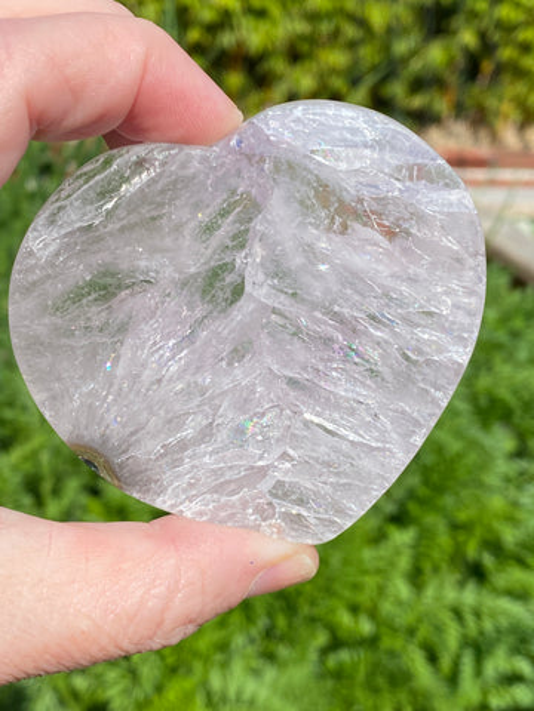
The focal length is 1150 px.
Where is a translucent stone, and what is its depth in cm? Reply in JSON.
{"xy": [255, 314], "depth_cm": 19.2}
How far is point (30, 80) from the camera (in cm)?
18.3
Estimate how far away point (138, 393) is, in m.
0.192
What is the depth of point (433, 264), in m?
0.193
